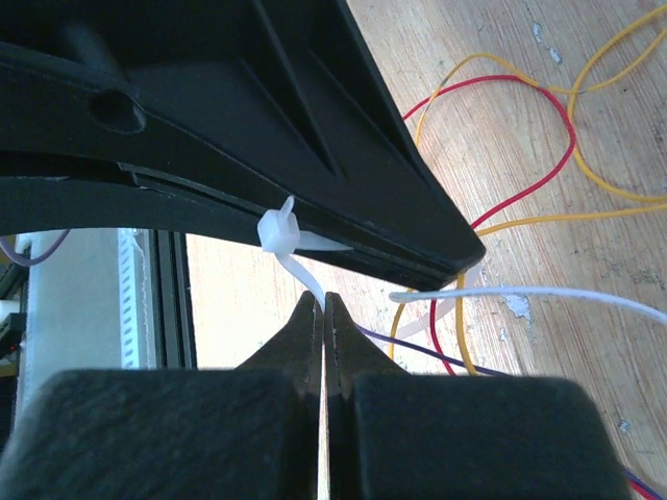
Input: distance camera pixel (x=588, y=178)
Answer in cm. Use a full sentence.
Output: The distance between the lens and pixel (x=588, y=178) is 15.8 centimeters.
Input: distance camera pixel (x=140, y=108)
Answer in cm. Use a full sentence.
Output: The distance between the lens and pixel (x=140, y=108) is 7.5 centimeters.
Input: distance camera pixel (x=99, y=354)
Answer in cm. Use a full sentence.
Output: The distance between the lens and pixel (x=99, y=354) is 44.4 centimeters.
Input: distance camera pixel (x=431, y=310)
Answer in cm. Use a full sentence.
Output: The distance between the lens and pixel (x=431, y=310) is 19.0 centimeters.
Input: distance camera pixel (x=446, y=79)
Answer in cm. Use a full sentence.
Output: The distance between the lens and pixel (x=446, y=79) is 20.6 centimeters.
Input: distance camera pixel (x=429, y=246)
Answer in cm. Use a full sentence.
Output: The distance between the lens and pixel (x=429, y=246) is 9.0 centimeters.
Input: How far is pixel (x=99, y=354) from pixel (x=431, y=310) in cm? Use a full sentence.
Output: Pixel (x=99, y=354) and pixel (x=431, y=310) are 40.5 centimeters apart.
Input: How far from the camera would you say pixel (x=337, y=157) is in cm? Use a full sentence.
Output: Pixel (x=337, y=157) appears at a camera distance of 9.4 centimeters.
